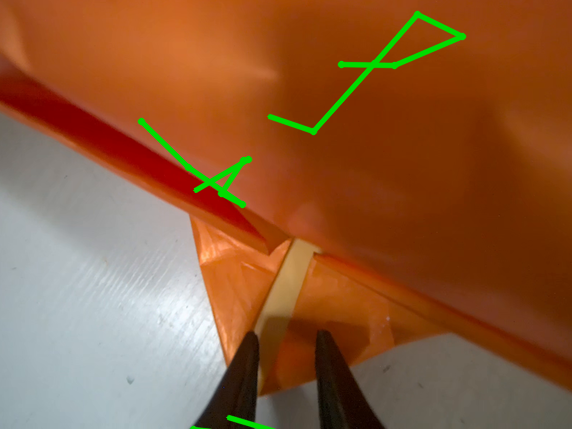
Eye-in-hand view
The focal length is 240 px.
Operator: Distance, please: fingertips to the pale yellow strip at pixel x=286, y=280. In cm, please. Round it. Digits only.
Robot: 2
